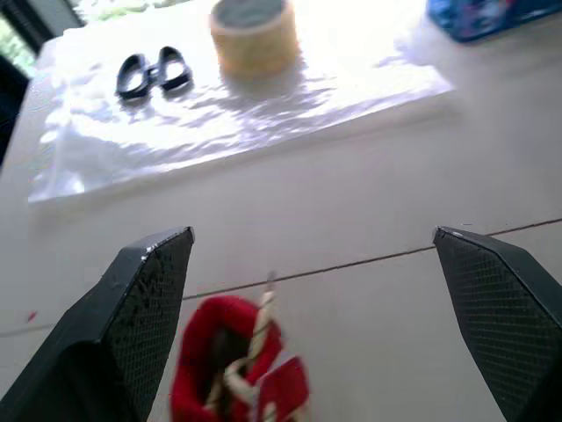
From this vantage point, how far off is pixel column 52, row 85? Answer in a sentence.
The photo places pixel column 52, row 85 at a depth of 44.3 centimetres.
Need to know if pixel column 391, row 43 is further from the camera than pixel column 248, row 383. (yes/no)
Yes.
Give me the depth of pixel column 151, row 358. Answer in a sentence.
Pixel column 151, row 358 is at a depth of 7.0 centimetres.
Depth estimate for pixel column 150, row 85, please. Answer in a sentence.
The camera is separated from pixel column 150, row 85 by 40.3 centimetres.
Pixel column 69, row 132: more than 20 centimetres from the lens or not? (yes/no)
Yes.
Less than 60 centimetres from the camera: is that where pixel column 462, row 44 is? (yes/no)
Yes.
